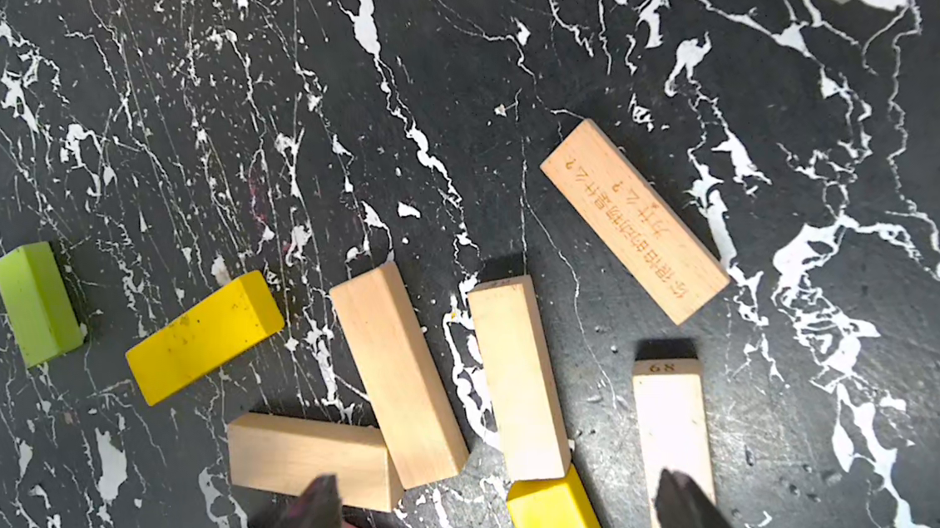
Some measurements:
**Question:** what's the forward distance to the green block at <48, 333> from the fingertips along the gripper's axis
Report lengths in m.
**Answer:** about 0.178 m

**Question:** what's the forward distance to the tan block at <680, 273> from the fingertips along the gripper's axis
Report lengths in m.
**Answer:** about 0.106 m

**Question:** what's the forward distance to the yellow block at <553, 516> from the fingertips along the gripper's axis
Report lengths in m.
**Answer:** about 0.084 m

